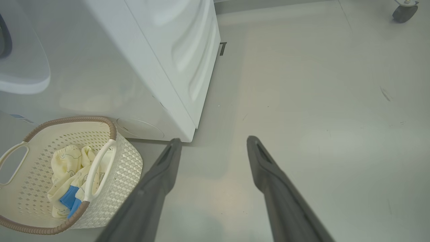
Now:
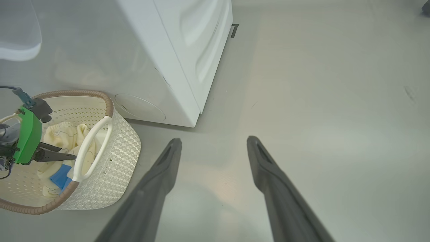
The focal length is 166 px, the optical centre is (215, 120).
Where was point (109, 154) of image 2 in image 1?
[114, 173]
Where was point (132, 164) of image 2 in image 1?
[135, 181]
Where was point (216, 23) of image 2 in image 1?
[204, 46]
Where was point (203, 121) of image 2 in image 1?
[199, 136]
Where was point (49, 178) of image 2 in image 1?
[59, 200]
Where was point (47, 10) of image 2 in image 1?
[57, 55]
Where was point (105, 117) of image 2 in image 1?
[110, 140]
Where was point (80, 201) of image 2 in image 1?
[90, 220]
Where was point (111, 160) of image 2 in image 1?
[116, 179]
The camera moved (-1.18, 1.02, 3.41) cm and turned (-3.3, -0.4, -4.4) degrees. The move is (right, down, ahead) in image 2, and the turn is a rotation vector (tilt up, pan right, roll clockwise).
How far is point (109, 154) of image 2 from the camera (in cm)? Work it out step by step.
In image 1: (114, 173)
Lens distortion: small
Without the rotation = (114, 173) rotated by (3.3, 0.4, 4.4) degrees = (114, 155)
Disparity in x = 114 - 109 = 5 px, too small to triangulate
Depth ≈ 29.4 cm
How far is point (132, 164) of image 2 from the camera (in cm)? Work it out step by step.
In image 1: (135, 181)
Lens distortion: small
Without the rotation = (135, 181) rotated by (3.3, 0.4, 4.4) degrees = (134, 164)
Disparity in x = 134 - 132 = 2 px, too small to triangulate
Depth ≈ 36.3 cm
